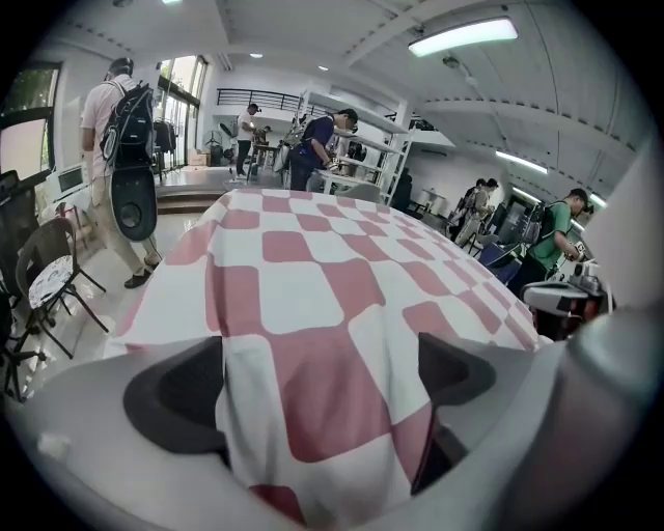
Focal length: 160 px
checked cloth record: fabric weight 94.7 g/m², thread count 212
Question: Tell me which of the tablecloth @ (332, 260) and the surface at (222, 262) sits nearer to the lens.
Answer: The surface at (222, 262)

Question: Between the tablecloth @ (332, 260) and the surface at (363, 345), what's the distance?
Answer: About 11.3 cm

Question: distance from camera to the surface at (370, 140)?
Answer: About 215.3 cm

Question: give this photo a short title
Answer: people busy in a bright workshop

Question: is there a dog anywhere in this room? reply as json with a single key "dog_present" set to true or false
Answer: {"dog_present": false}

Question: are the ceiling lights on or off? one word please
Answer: on

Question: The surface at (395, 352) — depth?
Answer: About 11.9 cm

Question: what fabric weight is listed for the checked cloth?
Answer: 94.7 g/m²

